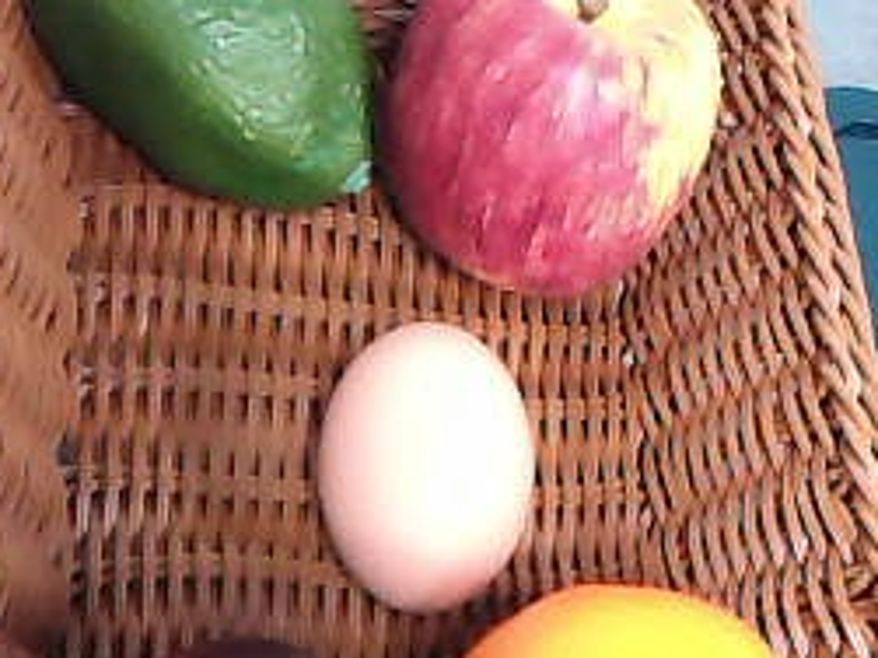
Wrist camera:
Which way the red-yellow apple moves to reach the avocado, left or right in the image: left.
To reach the egg, the avocado would have to move horizontally in the image, toward the right.
For the avocado versus the egg in the camera frame, the vertical direction is up.
the on-screen vertical direction for getting the red-yellow apple to the egg is down
